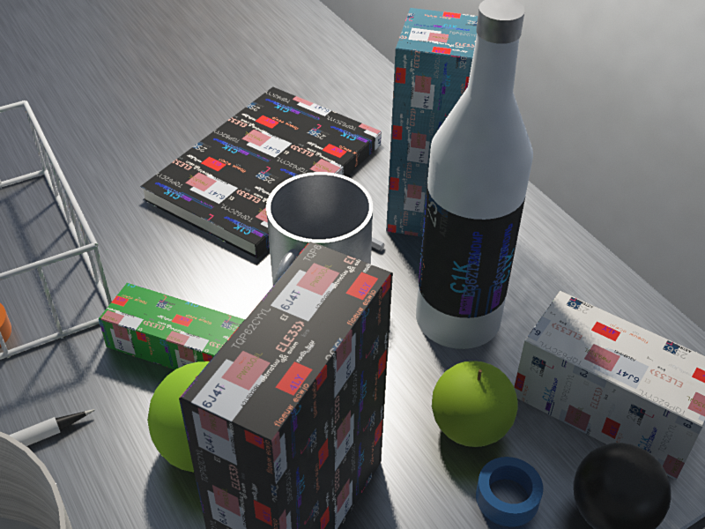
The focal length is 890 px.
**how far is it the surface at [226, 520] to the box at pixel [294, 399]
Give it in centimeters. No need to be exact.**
12 cm

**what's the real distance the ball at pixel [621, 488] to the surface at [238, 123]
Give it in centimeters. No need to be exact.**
56 cm

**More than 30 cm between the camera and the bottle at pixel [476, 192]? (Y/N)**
Y

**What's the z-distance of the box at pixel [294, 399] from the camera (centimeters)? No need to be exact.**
47 cm

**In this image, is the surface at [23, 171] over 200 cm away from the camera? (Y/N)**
N

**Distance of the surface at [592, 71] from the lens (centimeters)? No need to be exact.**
103 cm

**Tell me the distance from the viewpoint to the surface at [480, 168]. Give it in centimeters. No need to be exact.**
64 cm

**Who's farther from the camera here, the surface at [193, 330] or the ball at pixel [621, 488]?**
The surface at [193, 330]

